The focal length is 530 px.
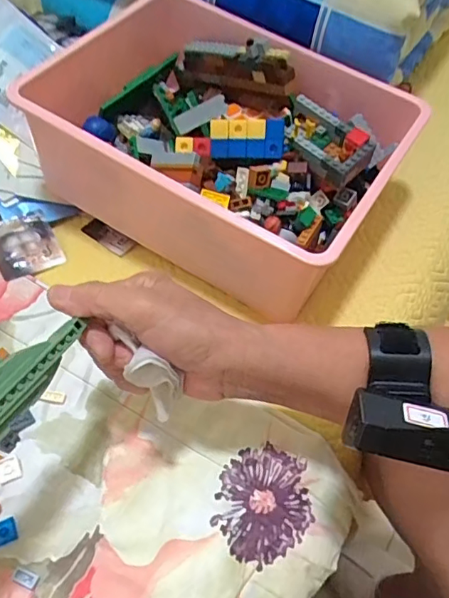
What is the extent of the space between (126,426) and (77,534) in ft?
0.272

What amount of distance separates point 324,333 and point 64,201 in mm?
322

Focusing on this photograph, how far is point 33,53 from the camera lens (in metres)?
0.555

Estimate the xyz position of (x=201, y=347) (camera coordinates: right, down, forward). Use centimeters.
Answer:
(-1.4, 2.8, 30.3)

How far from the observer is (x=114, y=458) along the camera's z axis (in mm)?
380

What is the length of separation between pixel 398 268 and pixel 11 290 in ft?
1.179

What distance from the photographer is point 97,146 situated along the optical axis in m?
0.420

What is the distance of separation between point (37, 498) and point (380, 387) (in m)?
0.247

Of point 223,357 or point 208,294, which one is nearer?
point 223,357

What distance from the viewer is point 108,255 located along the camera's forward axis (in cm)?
51.1

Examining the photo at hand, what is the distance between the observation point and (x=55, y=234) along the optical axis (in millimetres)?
519

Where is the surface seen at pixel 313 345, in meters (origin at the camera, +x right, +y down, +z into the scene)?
(0.053, 0.028, 0.312)

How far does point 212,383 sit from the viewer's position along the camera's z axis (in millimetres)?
320

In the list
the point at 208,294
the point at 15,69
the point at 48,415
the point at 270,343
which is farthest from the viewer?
the point at 15,69

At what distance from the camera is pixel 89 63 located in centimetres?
51.7

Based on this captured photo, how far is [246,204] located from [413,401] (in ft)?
0.725

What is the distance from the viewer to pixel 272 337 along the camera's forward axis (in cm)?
31.1

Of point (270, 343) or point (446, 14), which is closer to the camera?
point (270, 343)

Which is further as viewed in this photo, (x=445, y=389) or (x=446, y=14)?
(x=446, y=14)

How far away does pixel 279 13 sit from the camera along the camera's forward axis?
561mm

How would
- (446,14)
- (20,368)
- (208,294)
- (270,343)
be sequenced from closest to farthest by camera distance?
(20,368) < (270,343) < (208,294) < (446,14)

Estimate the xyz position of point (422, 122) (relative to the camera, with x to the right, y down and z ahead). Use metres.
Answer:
(0.185, -0.164, 0.502)
